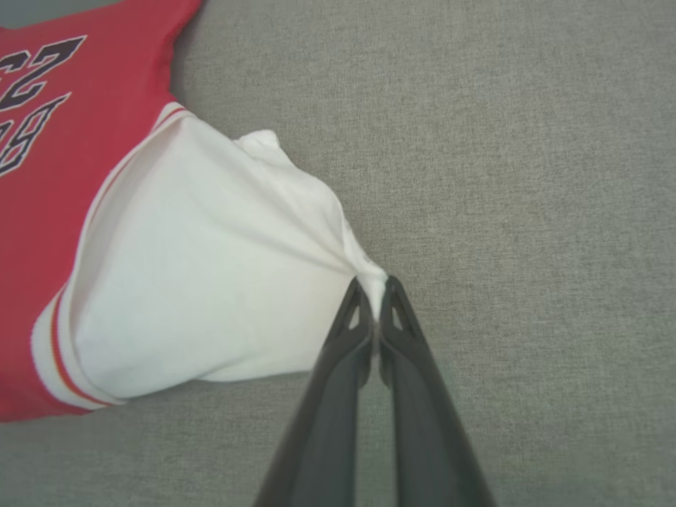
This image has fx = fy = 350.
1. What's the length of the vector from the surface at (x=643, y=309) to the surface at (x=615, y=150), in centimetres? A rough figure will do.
About 8 centimetres, straight-line.
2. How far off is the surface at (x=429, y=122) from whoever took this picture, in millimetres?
Somewhere near 181 millimetres.
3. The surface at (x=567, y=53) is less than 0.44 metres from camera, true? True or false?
True
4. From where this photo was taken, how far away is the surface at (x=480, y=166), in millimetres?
Its depth is about 170 millimetres.
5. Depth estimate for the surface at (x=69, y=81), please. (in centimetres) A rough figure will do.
Roughly 22 centimetres from the viewpoint.
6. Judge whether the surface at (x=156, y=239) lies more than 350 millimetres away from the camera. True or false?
False
